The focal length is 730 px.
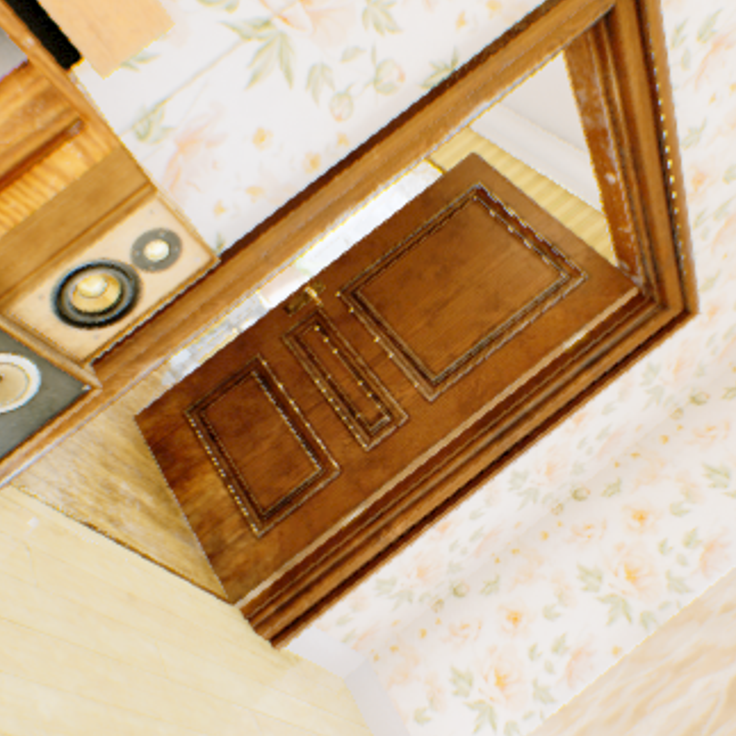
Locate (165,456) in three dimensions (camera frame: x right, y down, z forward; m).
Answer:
(-0.98, 0.46, 3.69)

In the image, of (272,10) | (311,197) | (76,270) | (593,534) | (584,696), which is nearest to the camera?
(76,270)

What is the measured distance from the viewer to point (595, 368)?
3.16 m

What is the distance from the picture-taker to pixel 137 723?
193 centimetres

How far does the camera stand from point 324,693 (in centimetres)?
328

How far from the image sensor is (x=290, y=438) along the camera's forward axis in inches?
136

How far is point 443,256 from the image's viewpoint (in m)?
3.65

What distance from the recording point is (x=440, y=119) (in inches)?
85.2

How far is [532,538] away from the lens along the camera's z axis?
12.0 feet

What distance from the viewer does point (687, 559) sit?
3.24m

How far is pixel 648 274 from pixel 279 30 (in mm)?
1888

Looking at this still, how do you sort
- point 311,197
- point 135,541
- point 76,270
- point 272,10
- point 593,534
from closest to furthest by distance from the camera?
1. point 76,270
2. point 272,10
3. point 311,197
4. point 135,541
5. point 593,534

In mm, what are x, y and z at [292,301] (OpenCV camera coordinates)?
(-363, -314, 3869)

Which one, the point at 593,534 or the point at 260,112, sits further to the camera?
the point at 593,534

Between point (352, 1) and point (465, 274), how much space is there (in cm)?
177

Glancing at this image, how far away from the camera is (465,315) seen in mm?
3419

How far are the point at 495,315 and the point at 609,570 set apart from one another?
1.36 m

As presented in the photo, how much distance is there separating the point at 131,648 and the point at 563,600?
2.08 m

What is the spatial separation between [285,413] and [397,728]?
5.32 feet

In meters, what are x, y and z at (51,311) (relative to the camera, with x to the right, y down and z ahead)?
(-0.64, -0.10, 1.59)

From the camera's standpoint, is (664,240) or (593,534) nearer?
(664,240)

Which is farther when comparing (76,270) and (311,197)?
(311,197)

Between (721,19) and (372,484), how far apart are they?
214cm
